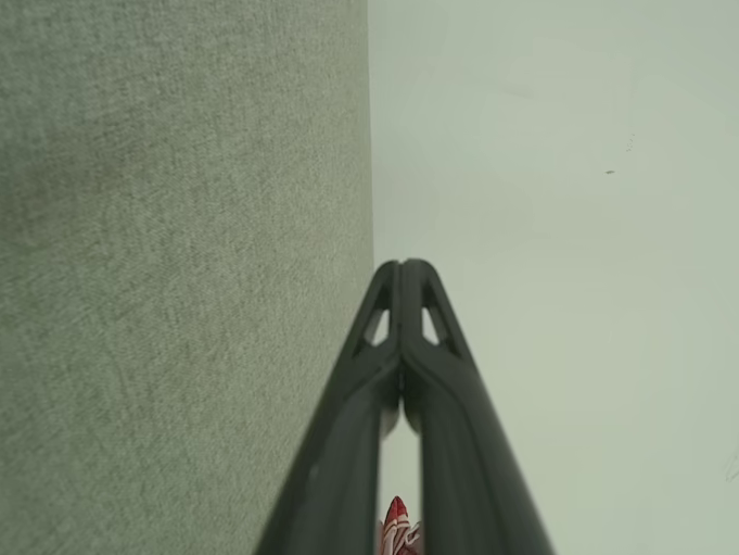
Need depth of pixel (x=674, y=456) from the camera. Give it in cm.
Pixel (x=674, y=456) sits about 32.8 centimetres away.
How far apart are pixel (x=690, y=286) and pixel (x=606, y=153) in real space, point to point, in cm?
About 9.5 centimetres apart.
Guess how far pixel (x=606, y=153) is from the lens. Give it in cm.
It's about 32.4 centimetres away.
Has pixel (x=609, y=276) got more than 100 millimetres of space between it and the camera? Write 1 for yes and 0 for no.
1
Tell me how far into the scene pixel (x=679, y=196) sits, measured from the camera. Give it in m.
0.308 metres from the camera.
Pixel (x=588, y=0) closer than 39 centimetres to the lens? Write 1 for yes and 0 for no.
1
